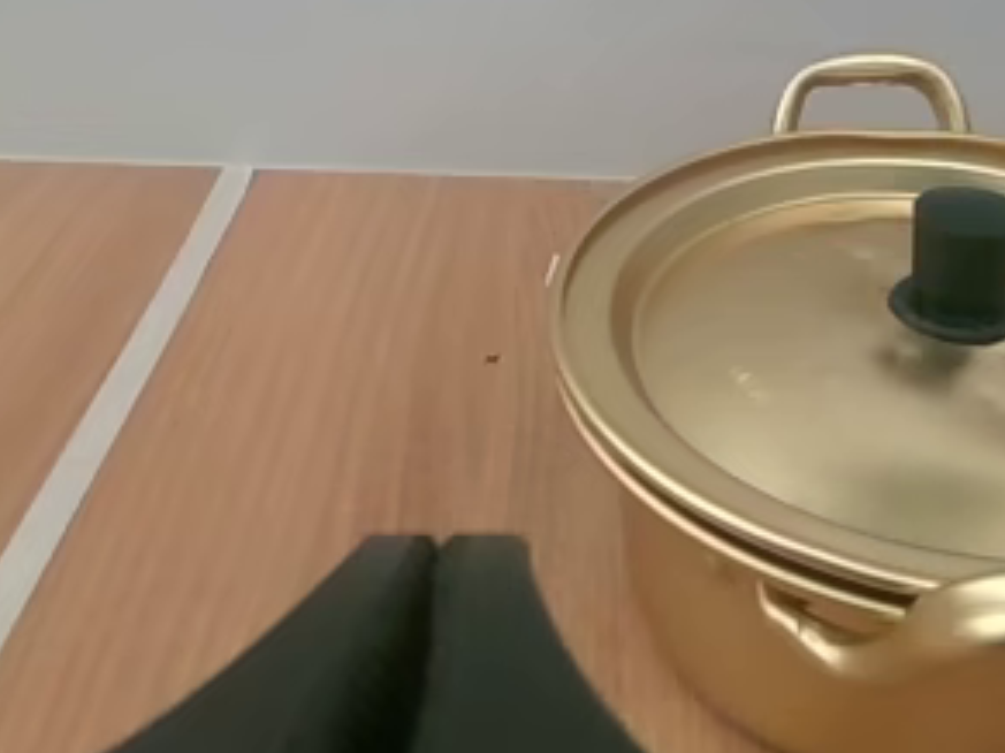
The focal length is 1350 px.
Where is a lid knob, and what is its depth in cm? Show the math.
Pixel: (958, 295)
Edges: (956, 343), (962, 188)
Size in pixels = √((962 − 956)² + (343 − 188)²) = 155 px
Physical size ≈ 3.2 cm
Depth = focal length × physical size ÷ size in pixels = 1350 × 3.2 ÷ 155 = 27.9 cm
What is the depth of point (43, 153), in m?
0.508
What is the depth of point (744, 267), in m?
0.309
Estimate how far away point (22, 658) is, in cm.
29.6
